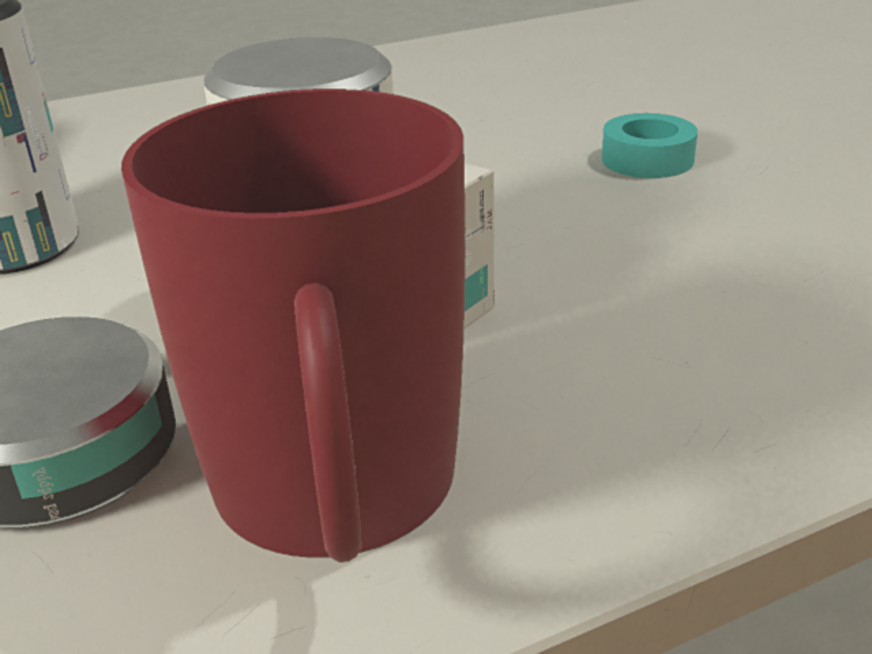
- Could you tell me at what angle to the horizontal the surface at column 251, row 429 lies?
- 87°
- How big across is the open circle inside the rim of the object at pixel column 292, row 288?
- 9.1 cm
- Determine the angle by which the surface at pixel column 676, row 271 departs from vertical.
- 90°
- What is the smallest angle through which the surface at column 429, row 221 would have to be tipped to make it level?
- 90°
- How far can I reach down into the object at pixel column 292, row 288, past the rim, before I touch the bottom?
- 11.7 cm
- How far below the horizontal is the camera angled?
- 32°
